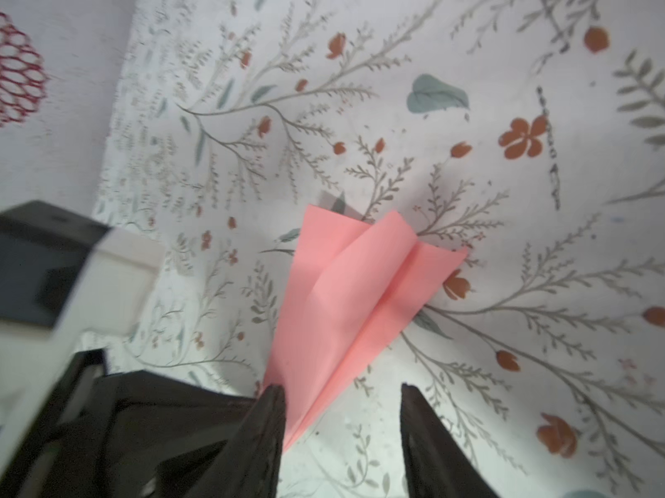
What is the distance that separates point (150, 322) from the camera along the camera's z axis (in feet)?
0.989

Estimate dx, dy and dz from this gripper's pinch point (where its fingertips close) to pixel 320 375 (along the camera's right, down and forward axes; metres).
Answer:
(-0.009, 0.012, 0.049)

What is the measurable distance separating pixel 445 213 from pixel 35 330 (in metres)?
0.152

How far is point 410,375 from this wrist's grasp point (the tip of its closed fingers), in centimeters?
4.4

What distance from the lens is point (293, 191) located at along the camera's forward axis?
185 mm

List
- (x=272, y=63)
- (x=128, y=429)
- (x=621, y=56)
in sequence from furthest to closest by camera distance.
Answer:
(x=272, y=63), (x=128, y=429), (x=621, y=56)

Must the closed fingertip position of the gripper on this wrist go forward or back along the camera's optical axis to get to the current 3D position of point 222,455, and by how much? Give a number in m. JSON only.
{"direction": "back", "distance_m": 0.029}

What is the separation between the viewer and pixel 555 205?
0.320 feet

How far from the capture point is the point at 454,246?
0.118m

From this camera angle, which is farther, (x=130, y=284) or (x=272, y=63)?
(x=272, y=63)

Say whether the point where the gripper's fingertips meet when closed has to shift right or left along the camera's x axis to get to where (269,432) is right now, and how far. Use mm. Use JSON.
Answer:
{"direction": "left", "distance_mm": 20}

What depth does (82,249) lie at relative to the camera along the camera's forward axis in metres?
0.093

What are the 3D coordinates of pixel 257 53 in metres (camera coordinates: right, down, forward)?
(-0.062, -0.151, 0.228)

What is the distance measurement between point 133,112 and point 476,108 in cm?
48.4

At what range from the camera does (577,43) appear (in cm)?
9.7

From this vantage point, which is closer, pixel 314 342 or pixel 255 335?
pixel 314 342

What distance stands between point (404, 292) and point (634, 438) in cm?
8.2

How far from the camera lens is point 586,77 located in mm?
95

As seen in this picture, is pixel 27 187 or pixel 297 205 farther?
pixel 27 187

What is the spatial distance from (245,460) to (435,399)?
0.084 m

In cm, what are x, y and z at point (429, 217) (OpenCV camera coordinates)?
(4.5, -1.4, 12.6)

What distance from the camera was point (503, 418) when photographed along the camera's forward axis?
0.102 meters

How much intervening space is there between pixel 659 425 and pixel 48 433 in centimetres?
21.0

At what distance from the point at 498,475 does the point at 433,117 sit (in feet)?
0.458

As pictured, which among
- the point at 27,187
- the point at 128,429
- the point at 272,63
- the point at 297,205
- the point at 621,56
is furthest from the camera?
the point at 27,187

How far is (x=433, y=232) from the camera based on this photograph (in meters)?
0.124

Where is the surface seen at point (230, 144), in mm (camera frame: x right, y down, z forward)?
(-86, -84, 239)
